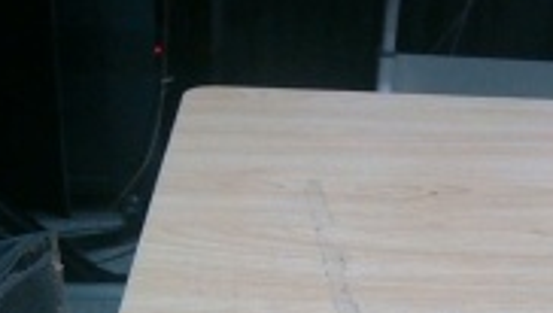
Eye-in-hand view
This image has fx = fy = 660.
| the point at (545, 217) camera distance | 34.1 cm |
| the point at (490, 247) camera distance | 31.0 cm |
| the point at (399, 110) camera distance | 49.0 cm |
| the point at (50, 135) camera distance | 134.3 cm |
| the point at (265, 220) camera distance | 32.7 cm |
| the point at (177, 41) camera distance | 129.0 cm |
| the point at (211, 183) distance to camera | 36.4 cm |
